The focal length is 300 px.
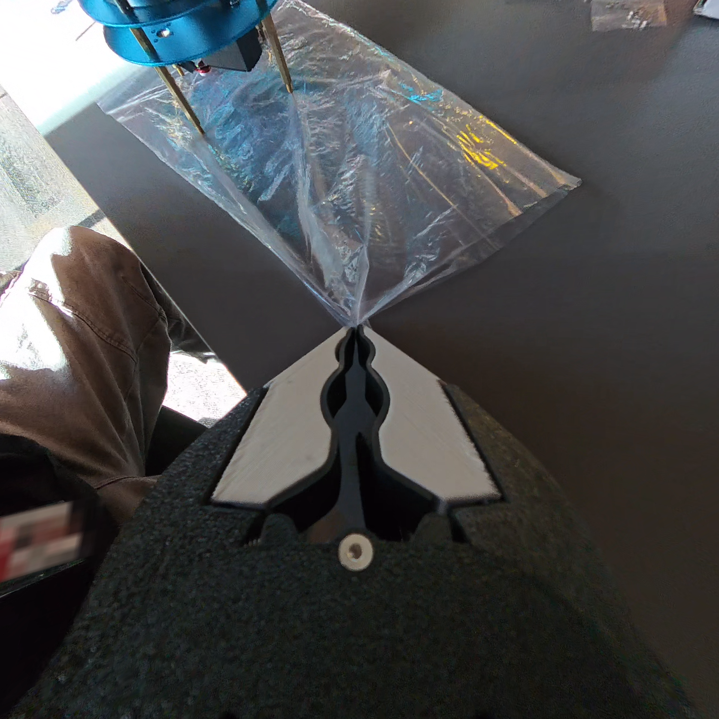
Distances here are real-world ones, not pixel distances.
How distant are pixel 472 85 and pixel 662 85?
0.104m

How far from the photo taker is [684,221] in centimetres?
14.9

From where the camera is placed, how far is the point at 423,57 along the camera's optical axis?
0.676 ft

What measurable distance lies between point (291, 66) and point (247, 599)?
12.24 inches

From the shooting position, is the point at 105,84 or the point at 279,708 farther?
the point at 105,84

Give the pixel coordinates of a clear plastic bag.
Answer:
[373, 175]

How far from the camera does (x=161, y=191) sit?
0.209m

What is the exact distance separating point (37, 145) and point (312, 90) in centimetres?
215.9

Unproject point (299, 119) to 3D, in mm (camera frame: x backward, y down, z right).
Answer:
(-207, -165, -41)

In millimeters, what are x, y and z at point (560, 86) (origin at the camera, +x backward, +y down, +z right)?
(-182, -165, 121)

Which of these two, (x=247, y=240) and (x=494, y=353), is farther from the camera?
(x=247, y=240)

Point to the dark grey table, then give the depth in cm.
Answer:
[564,350], 14.2 cm

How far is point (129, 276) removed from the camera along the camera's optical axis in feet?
1.056

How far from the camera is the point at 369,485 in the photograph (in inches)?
5.45

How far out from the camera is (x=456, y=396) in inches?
3.60

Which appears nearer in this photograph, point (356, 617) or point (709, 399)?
point (356, 617)

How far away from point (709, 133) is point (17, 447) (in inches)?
17.89

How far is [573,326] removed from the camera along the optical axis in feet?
0.473

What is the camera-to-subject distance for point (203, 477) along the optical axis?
0.068m
